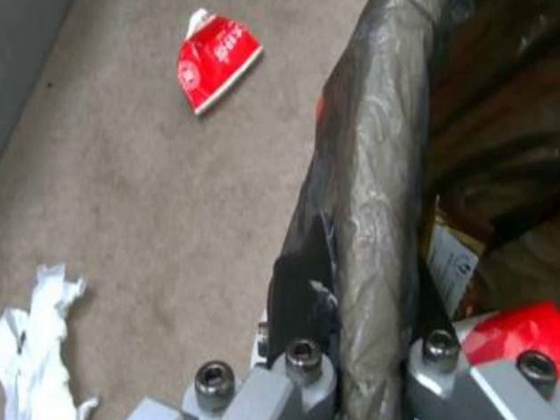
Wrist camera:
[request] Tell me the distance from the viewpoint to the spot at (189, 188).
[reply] Around 64.6 centimeters.
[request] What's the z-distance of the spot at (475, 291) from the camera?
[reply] Maybe 31.8 centimeters.
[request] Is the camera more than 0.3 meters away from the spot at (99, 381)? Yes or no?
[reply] Yes
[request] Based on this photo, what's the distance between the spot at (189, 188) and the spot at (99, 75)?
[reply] 28.2 centimeters
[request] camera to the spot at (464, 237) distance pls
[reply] 28.3 centimeters or so.
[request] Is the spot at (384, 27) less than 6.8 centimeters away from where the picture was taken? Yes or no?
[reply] No
